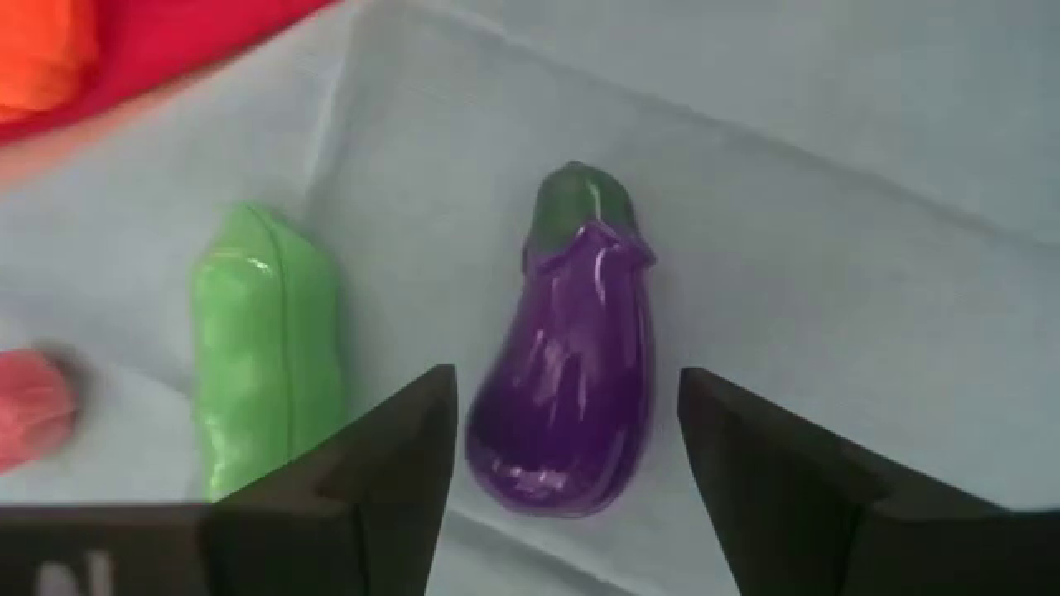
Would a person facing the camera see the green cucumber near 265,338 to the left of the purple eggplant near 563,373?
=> no
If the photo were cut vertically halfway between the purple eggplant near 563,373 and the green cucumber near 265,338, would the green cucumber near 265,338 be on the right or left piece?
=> left
